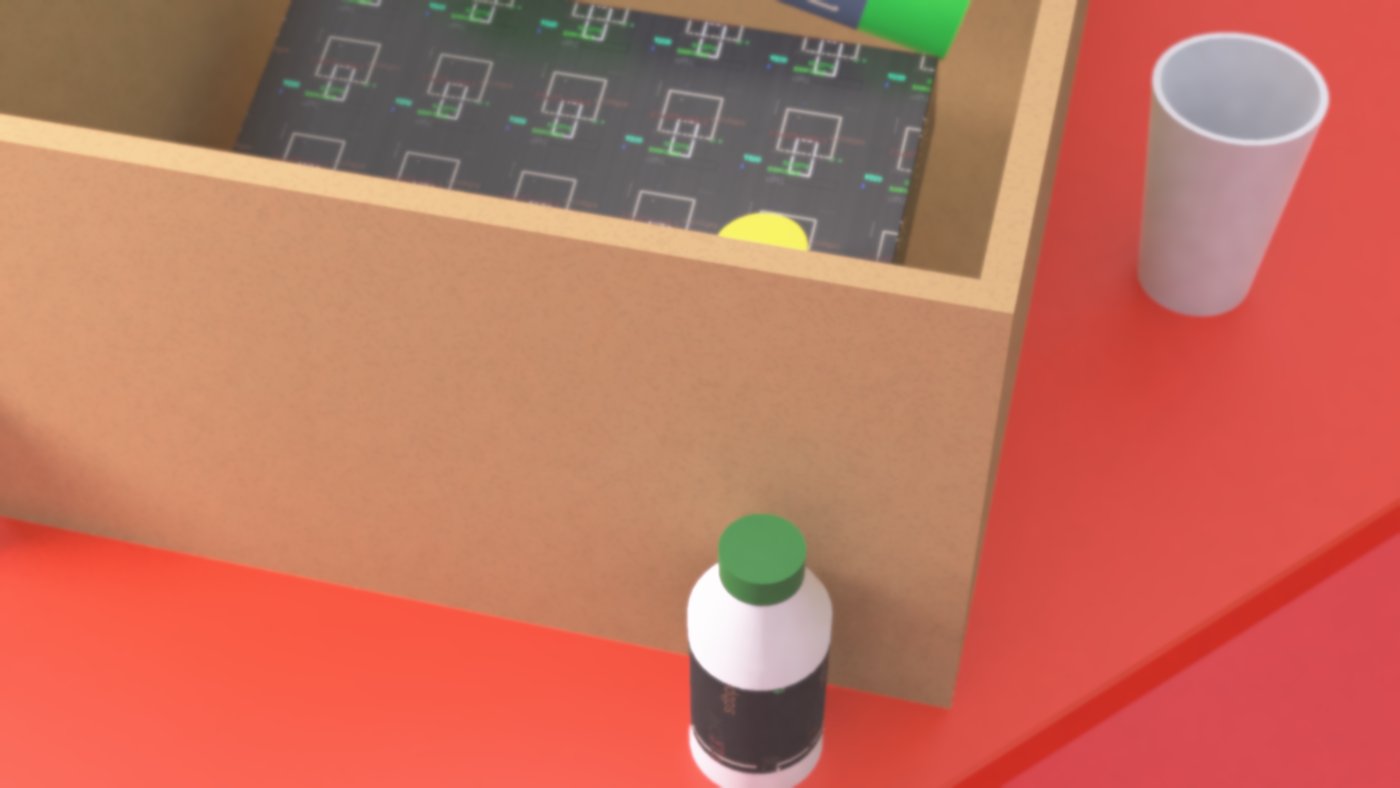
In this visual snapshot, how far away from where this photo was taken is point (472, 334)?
0.700 metres

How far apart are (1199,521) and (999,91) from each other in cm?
27.7

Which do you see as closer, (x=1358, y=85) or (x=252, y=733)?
(x=252, y=733)

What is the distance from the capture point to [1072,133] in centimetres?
101.6

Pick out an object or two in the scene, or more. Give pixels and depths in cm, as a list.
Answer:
- bottle (758,658): 70.6 cm

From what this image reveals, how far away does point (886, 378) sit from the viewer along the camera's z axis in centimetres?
66.6

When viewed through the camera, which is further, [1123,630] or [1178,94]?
[1178,94]

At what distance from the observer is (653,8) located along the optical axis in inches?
42.47

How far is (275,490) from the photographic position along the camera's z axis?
79.7cm

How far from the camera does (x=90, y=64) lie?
841mm

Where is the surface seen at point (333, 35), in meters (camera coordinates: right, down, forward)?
(-0.164, -0.160, 0.920)

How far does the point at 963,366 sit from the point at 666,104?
0.283 m

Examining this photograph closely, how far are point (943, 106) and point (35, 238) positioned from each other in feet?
1.563

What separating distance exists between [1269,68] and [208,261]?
1.525 ft

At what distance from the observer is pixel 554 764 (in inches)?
30.67

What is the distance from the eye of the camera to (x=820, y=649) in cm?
71.8

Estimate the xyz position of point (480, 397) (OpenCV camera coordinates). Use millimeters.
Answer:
(-77, 1, 724)

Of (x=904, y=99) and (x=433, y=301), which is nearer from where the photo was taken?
(x=433, y=301)
